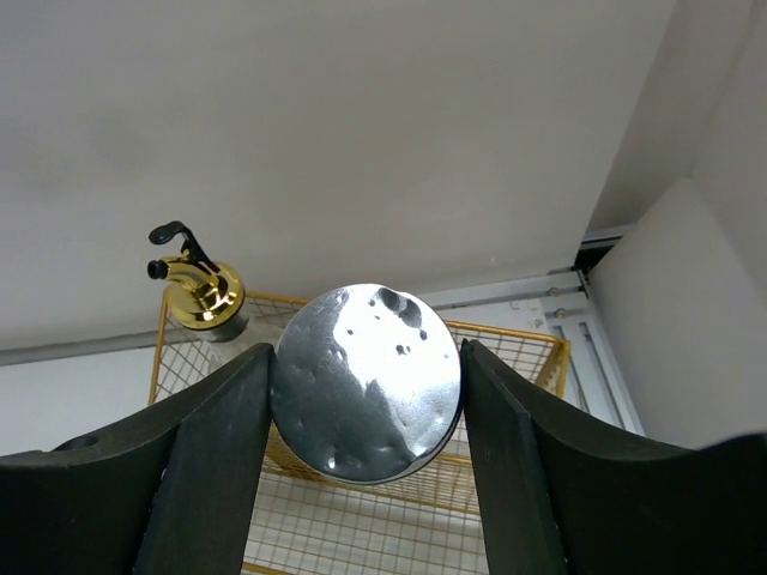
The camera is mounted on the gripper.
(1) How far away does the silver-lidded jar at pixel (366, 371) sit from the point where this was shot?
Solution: I'd estimate 12.5 centimetres.
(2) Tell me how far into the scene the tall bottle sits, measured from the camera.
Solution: Looks like 21.9 centimetres.
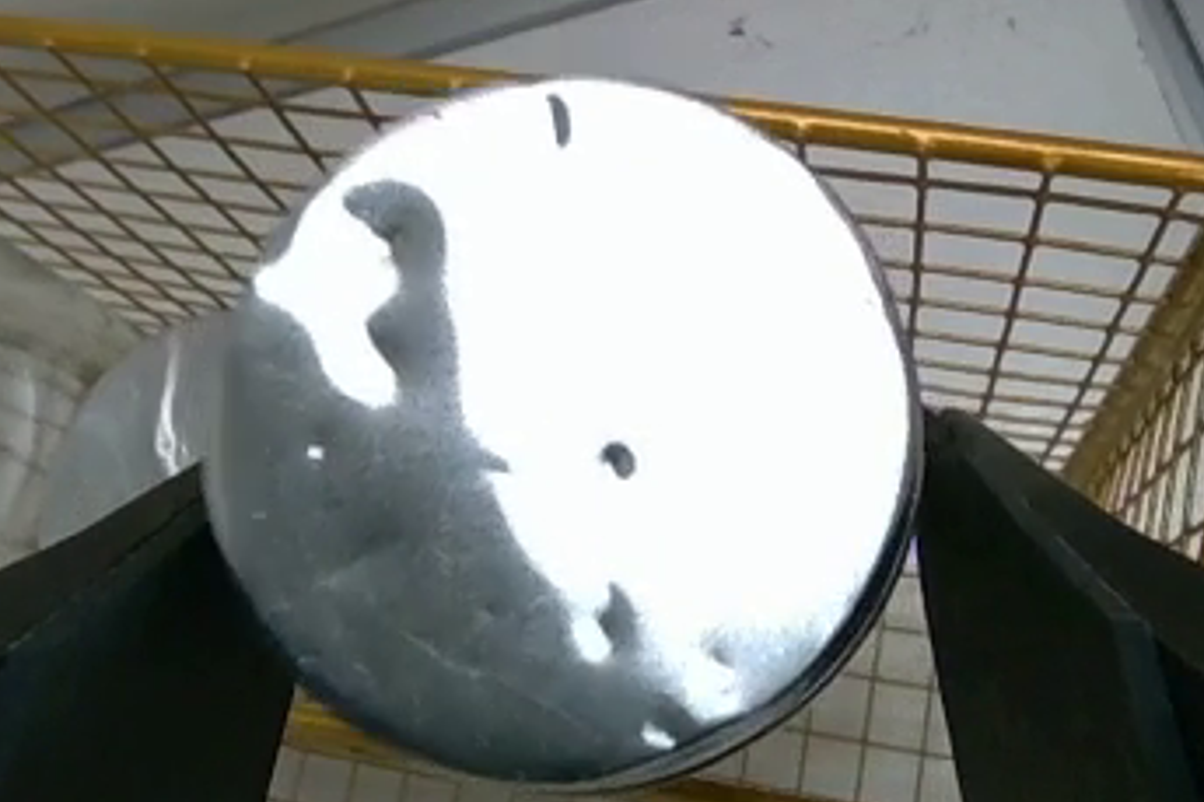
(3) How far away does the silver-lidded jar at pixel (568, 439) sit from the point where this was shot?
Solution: I'd estimate 10.9 centimetres.
